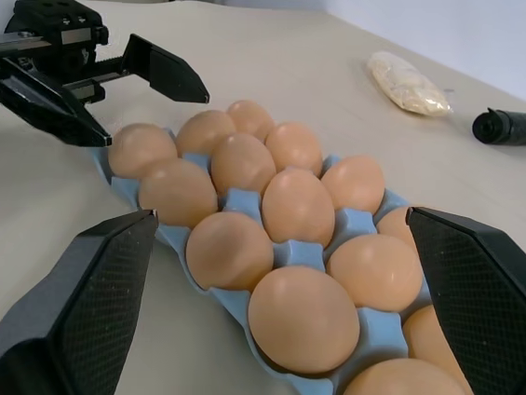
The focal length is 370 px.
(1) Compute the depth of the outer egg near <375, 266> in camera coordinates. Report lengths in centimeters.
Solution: 18 centimeters
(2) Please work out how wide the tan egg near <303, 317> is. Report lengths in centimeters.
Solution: 5 centimeters
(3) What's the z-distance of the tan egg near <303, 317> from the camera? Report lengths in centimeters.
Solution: 14 centimeters
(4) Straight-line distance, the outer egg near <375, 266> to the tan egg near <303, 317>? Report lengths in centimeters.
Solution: 5 centimeters
